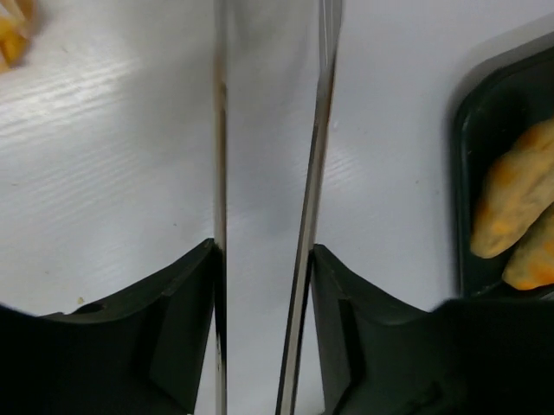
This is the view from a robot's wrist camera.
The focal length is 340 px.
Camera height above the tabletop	193 mm
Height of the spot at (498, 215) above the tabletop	31 mm
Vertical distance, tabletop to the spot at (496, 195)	27 mm
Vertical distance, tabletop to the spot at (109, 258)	0 mm
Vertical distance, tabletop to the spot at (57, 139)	0 mm
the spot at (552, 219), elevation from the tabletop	20 mm
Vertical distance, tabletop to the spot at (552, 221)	21 mm
